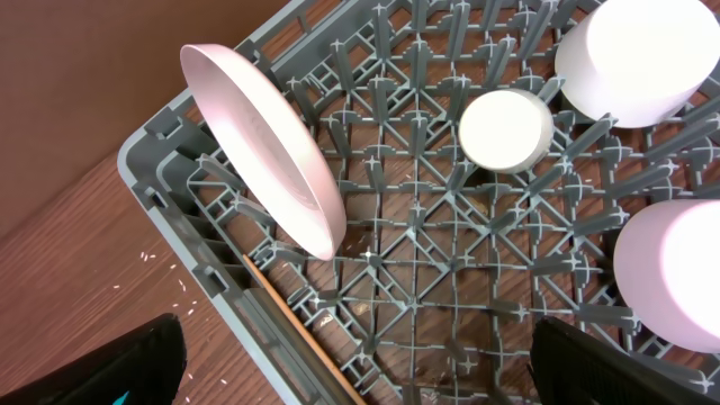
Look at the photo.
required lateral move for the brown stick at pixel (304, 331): left
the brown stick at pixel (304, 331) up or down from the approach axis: down
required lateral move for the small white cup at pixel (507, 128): right
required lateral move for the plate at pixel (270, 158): left
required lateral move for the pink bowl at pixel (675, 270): right
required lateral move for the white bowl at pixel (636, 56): right
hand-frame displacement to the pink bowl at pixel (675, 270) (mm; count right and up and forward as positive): 221, -78, 139
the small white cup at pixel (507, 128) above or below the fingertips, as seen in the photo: above
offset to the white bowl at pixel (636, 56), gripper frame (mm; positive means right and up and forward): 219, 56, 237
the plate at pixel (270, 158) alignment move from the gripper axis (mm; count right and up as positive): -77, -28
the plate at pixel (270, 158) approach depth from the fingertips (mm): 232
